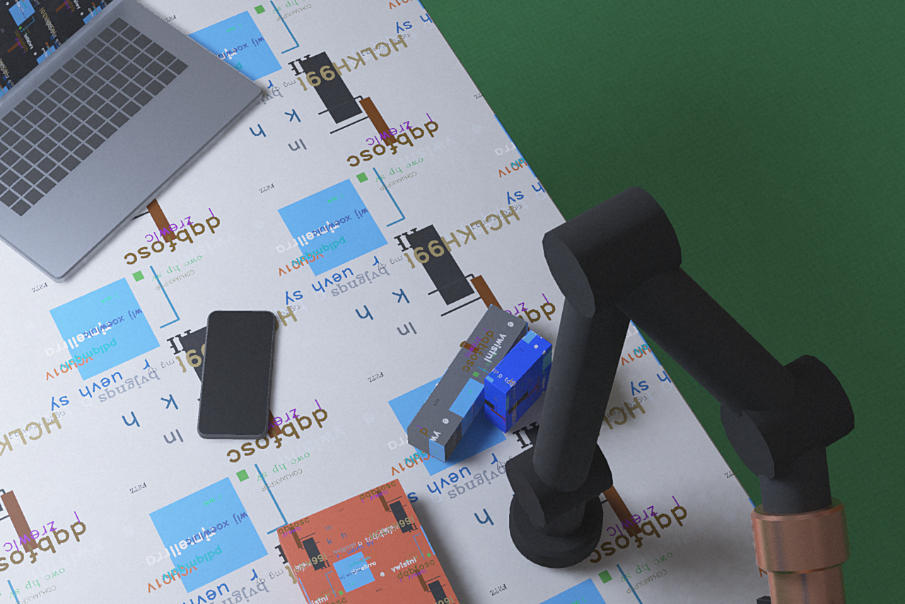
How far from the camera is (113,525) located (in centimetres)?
200.5

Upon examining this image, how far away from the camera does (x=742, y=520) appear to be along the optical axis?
1.995m

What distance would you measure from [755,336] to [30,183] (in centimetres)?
130.0

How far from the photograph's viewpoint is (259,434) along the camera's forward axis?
204.4 centimetres

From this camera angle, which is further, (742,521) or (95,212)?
(95,212)

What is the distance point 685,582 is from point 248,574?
1.408 ft

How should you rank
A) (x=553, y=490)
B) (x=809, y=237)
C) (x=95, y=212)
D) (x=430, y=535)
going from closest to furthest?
(x=553, y=490), (x=430, y=535), (x=95, y=212), (x=809, y=237)

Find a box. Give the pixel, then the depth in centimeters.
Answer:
(464, 385), 203.7 centimeters

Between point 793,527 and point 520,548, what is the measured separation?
1.596ft

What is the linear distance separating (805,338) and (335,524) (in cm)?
130.9

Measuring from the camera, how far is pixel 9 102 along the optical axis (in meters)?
2.260

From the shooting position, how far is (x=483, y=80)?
10.991ft

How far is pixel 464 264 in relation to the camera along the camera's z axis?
215.4 centimetres

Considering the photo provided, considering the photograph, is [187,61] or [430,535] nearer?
[430,535]

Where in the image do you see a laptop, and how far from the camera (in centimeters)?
[100,121], 224.3 centimeters

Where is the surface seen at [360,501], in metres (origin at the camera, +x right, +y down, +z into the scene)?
(-0.091, 0.197, 1.979)

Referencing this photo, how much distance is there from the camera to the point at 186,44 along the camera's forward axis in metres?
2.297

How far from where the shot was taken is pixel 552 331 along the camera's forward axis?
2109mm

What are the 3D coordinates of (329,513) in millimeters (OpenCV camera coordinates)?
(-121, 208, 1974)
